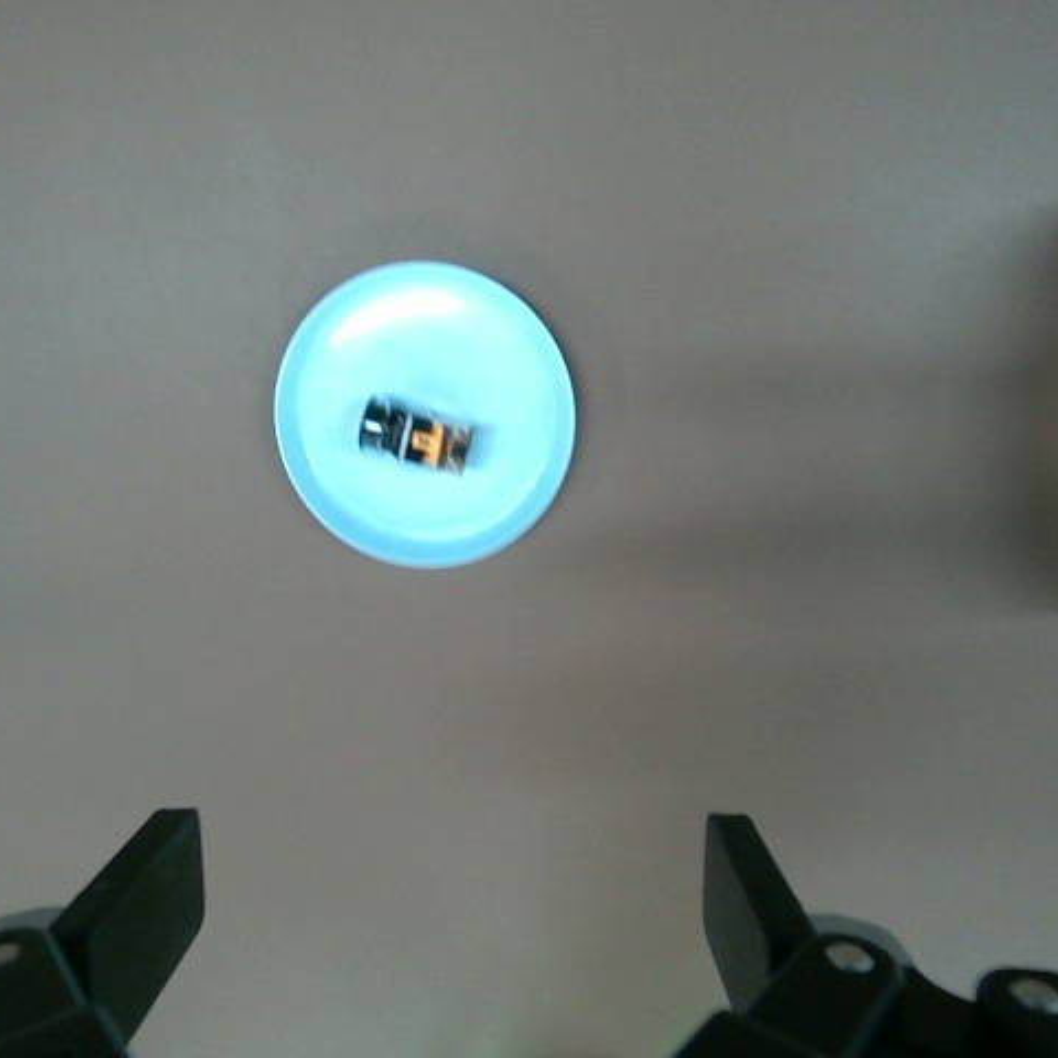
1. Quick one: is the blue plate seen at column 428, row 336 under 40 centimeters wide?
yes
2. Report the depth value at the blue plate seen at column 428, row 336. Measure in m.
0.524
